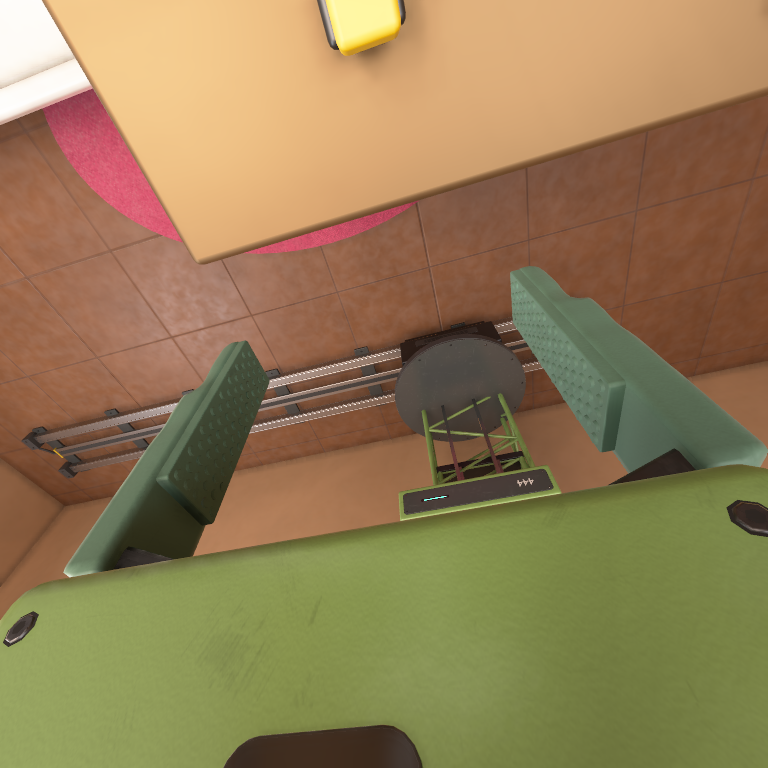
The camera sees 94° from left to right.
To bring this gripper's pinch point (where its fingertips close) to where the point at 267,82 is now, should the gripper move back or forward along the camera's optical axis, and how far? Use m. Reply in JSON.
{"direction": "forward", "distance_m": 0.238}

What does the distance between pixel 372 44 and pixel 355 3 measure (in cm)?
3.2

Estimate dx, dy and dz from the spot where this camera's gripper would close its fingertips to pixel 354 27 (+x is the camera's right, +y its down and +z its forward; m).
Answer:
(-0.024, -0.290, 0.168)

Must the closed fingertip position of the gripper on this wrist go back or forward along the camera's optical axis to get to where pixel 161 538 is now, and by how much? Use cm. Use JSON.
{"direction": "back", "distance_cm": 5.6}

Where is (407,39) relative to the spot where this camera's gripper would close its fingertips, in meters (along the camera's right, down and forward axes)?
(0.026, -0.330, 0.221)

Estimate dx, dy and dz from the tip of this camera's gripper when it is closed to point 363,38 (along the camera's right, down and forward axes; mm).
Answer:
(-16, -285, 173)

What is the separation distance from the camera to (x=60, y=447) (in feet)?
5.963

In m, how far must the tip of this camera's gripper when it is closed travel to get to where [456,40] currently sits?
0.405

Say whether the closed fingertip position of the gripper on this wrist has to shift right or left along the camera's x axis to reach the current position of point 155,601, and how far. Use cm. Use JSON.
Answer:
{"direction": "left", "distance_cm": 2.9}

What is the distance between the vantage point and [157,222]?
121.2 cm

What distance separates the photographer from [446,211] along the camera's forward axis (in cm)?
121.6

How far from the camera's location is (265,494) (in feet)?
5.836

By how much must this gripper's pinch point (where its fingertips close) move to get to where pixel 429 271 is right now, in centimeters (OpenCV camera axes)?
(17.2, -39.8, 119.3)

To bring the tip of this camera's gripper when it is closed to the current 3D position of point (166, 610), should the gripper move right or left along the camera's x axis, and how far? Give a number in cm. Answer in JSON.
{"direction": "left", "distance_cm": 2.7}

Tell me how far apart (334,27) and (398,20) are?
56mm

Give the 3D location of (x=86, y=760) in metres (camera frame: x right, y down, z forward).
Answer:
(-0.030, 0.039, 0.037)

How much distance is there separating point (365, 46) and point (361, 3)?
2.8cm

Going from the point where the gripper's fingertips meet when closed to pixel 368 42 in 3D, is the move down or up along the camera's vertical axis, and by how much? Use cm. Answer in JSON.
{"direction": "up", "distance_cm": 28.5}

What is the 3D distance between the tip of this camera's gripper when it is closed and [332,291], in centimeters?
129.1

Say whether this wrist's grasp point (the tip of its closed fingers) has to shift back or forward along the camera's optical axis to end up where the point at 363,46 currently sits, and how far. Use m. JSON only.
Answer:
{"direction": "forward", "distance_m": 0.182}
